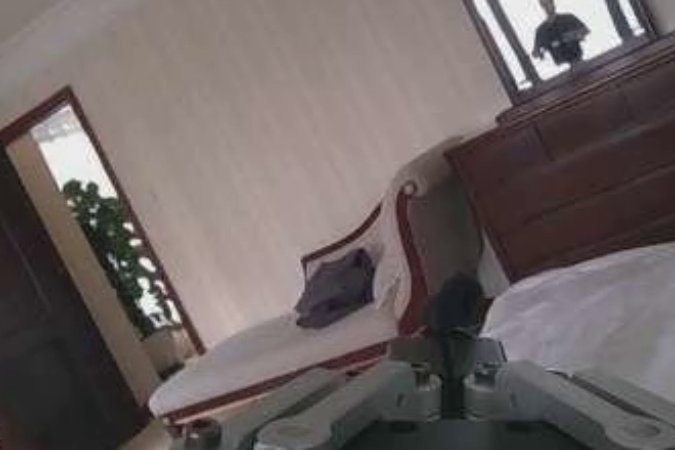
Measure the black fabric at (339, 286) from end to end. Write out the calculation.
True size ≈ 41.8 cm
Opposite edges: (295, 309), (372, 270)
Apparent size = √((372 − 295)² + (309 − 270)²) = 86 px
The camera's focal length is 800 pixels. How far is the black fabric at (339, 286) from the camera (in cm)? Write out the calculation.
Depth = focal length × true size ÷ apparent size = 800 × 41.8 ÷ 86 = 388.8 cm
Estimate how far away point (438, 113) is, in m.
3.850
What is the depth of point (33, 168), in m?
5.155
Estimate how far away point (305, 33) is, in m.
4.006
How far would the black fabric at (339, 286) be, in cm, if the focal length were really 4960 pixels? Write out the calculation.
Depth = focal length × true size ÷ apparent size = 4960 × 41.8 ÷ 86 = 2410.8 cm
